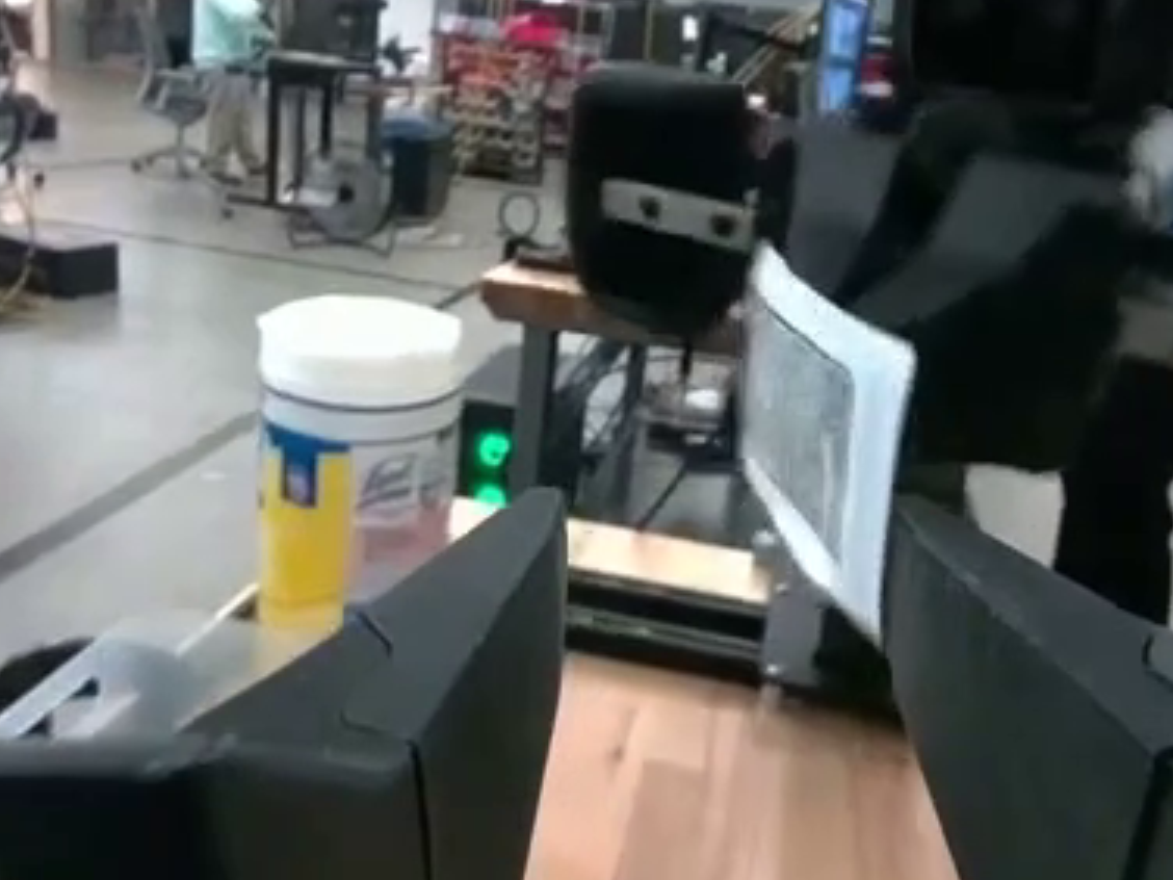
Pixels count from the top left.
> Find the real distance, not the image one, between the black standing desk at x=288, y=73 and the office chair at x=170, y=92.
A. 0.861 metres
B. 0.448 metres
A. 0.861 metres
